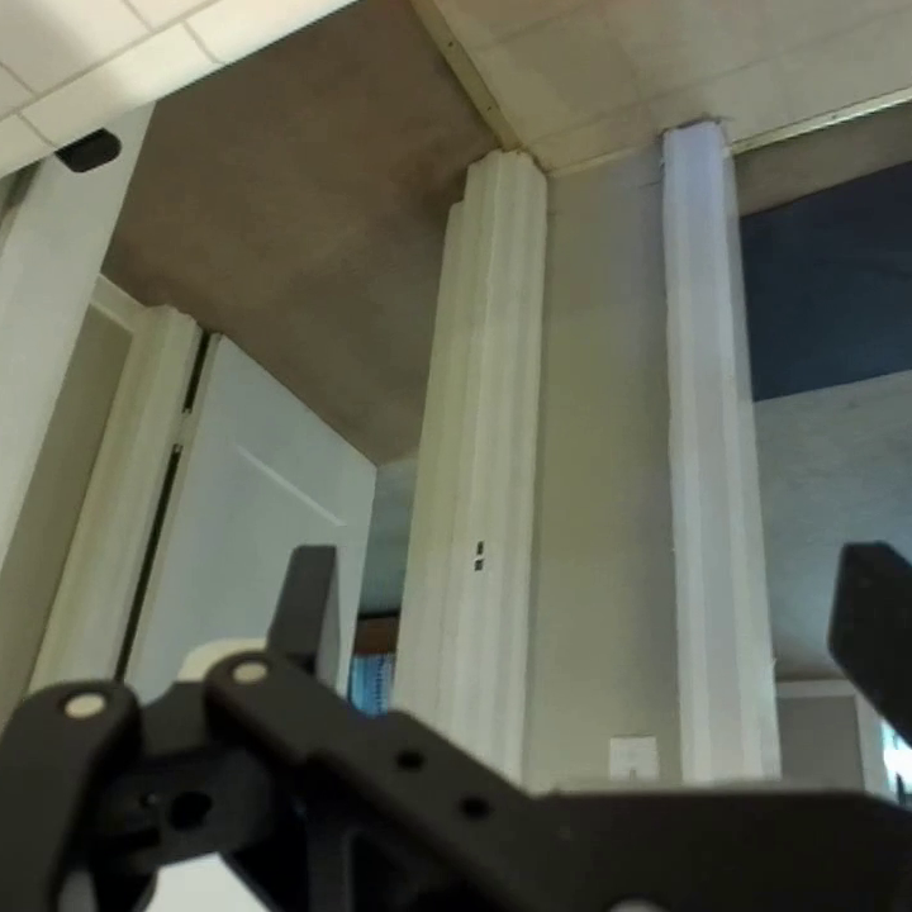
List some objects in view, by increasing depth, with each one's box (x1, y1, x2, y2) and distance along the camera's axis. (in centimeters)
- white light switch: [608, 735, 659, 782]; 127.3 cm
- white door: [125, 337, 376, 702]; 255.7 cm

